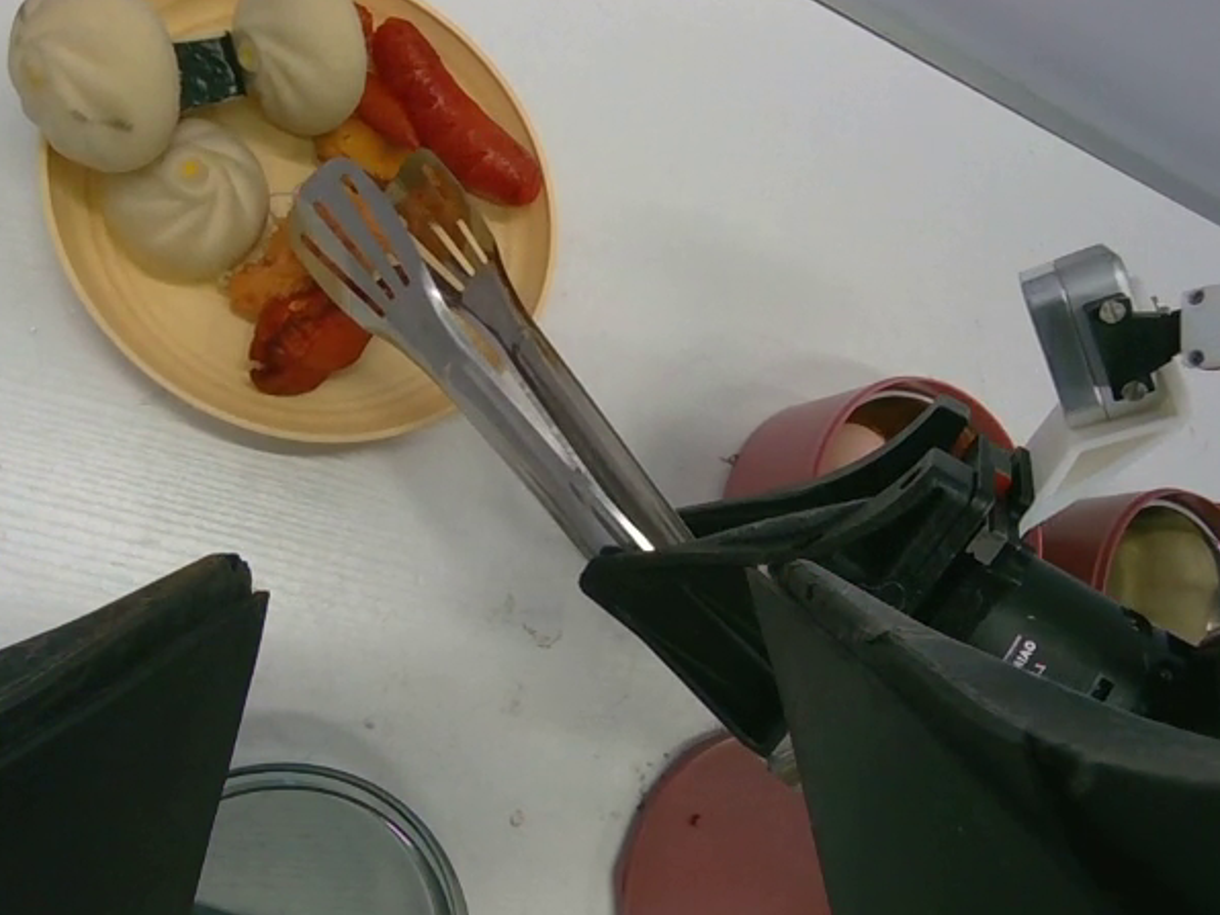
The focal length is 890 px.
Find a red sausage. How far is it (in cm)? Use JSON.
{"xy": [490, 162], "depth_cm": 37.2}
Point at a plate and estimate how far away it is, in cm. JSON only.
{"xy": [175, 330], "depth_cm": 33.8}
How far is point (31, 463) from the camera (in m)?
0.318
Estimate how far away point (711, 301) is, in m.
0.451
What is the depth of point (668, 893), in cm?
39.5
